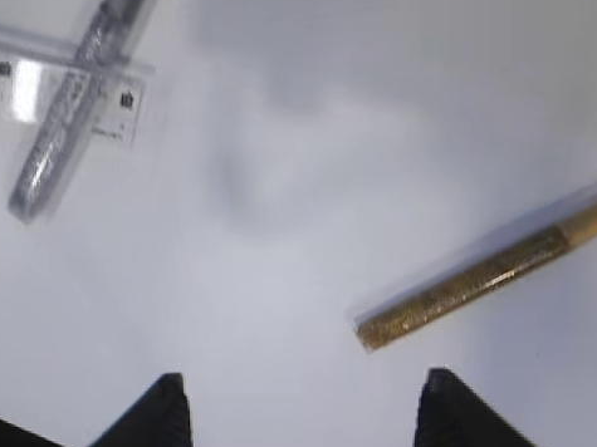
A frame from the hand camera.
Is the target, the gold glue, left or right of where the fingers are?
Answer:
right
Ignoring left-right and up-down, how far ahead of the fingers along the approach axis is the gold glue in centimetres?
Answer:
roughly 13.6 centimetres
